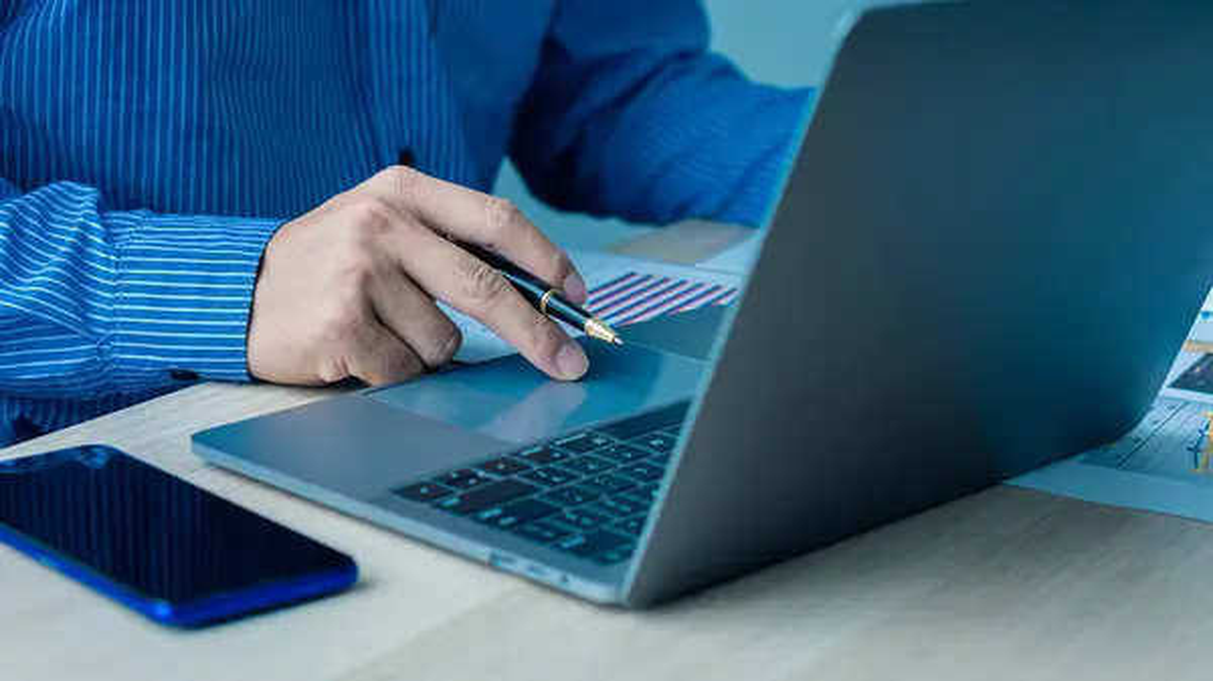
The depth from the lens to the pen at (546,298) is 1.38m.
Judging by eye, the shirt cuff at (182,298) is 1.43m from the camera.
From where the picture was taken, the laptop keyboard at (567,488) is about 1.13m away.
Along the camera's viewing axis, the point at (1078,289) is 1.13m out.
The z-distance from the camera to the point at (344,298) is 1.36m.
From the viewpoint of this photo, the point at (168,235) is 1.46m away.
